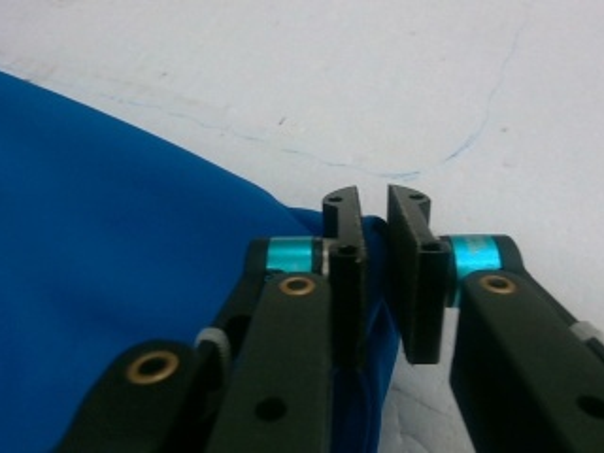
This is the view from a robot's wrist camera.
**Question:** For this photo, is the surface at (x=531, y=268) or the surface at (x=316, y=91) closer to the camera?
**Answer:** The surface at (x=531, y=268) is the nearer one.

**Question:** i need the depth for the surface at (x=467, y=34)
**Answer:** Somewhere near 17.6 centimetres.

**Question:** depth check: the surface at (x=367, y=82) vs the surface at (x=63, y=280), which is farther
**Answer:** Farther: the surface at (x=367, y=82)

**Question:** So how far away from us is the surface at (x=410, y=65) in this picture?
**Answer:** 17.4 centimetres.

**Question:** How far is the surface at (x=385, y=93) from where the picture was taken?
**Answer:** About 16.8 centimetres.

**Question:** Estimate the distance that separates the surface at (x=385, y=93) and the surface at (x=63, y=280).
**Answer:** The distance is about 13.8 centimetres.

